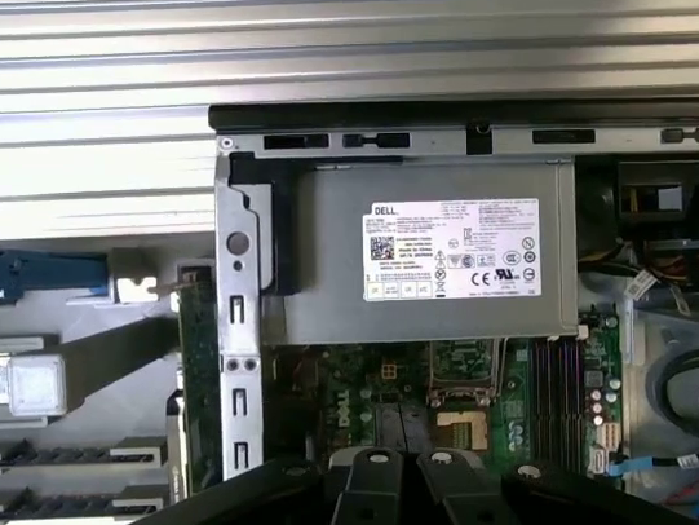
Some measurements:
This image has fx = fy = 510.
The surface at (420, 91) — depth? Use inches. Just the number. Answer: 14.7
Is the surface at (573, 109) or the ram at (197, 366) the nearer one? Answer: surface at (573, 109)
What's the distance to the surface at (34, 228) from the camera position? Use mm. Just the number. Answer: 384
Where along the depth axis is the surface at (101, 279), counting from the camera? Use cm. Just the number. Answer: 33.8
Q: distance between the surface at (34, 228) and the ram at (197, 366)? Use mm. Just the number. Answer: 179
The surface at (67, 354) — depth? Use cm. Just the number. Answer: 24.5
